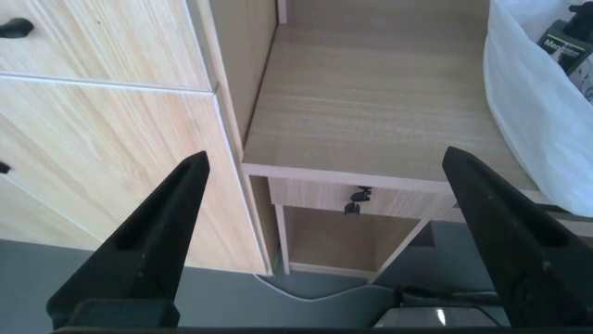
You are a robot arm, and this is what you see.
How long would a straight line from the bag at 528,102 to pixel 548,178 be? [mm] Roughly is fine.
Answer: 95mm.
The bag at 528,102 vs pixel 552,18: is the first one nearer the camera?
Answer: Yes.
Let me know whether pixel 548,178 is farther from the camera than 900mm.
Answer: No.
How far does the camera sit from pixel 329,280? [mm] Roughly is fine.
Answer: 1010mm.
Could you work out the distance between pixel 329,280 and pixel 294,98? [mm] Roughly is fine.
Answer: 721mm.
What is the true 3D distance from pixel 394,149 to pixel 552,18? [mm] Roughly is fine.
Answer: 354mm.
